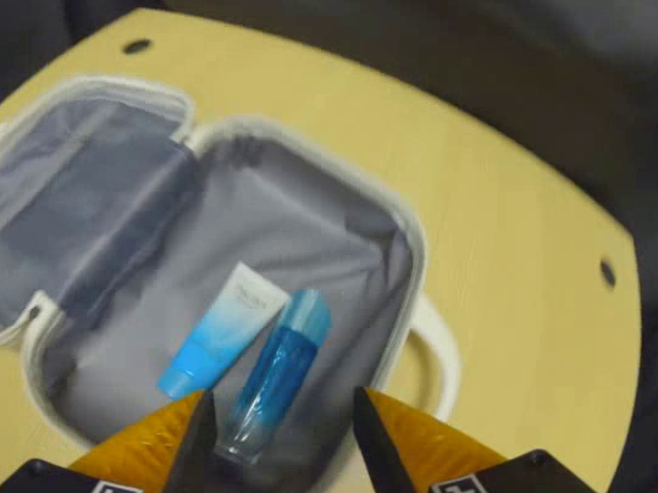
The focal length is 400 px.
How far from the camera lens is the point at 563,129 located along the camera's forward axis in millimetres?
514

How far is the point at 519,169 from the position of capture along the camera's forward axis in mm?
506

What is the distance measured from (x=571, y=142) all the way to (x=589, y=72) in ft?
0.486

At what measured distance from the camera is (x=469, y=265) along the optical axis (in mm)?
400

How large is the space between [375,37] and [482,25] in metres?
0.169

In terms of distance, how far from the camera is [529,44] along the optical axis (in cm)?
42.0

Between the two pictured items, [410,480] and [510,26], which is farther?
[510,26]

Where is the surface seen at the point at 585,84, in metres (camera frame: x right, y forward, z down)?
(0.386, 0.426, -0.257)

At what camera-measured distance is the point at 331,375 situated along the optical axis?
0.280 metres

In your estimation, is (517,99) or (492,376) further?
(517,99)

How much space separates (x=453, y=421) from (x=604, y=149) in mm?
528

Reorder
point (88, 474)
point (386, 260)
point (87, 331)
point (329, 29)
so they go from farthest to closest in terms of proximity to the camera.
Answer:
point (329, 29) > point (386, 260) > point (87, 331) > point (88, 474)

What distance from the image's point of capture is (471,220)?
17.10 inches

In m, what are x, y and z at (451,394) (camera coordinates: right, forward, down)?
(0.105, 0.292, 0.141)

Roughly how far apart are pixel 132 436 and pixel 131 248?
215 millimetres

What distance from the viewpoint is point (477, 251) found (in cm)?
41.2

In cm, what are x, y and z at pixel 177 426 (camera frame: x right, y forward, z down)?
(-4.8, 10.8, 6.8)

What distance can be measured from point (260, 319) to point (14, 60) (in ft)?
1.998

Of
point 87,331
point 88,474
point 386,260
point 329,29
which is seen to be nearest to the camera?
point 88,474

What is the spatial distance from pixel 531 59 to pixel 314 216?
16.40 inches

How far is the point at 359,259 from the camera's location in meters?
0.354

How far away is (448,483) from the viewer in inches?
2.78

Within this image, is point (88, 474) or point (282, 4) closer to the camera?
point (88, 474)
